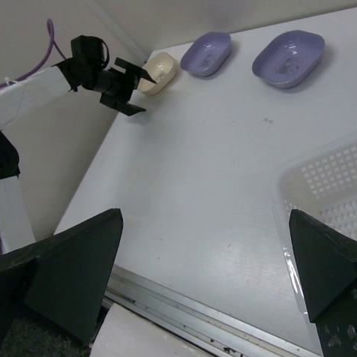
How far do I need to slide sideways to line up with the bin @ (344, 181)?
right by 0.200 m
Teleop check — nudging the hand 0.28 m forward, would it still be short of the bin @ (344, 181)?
no
